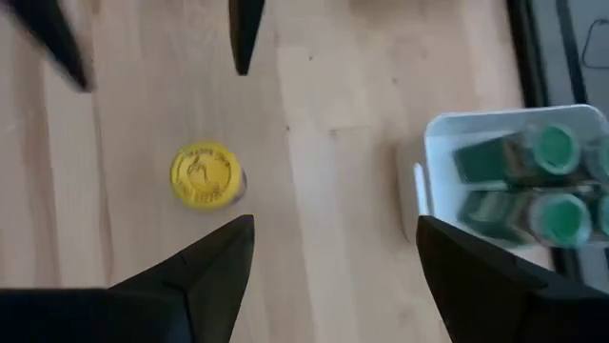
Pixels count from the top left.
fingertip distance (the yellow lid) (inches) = 5.3
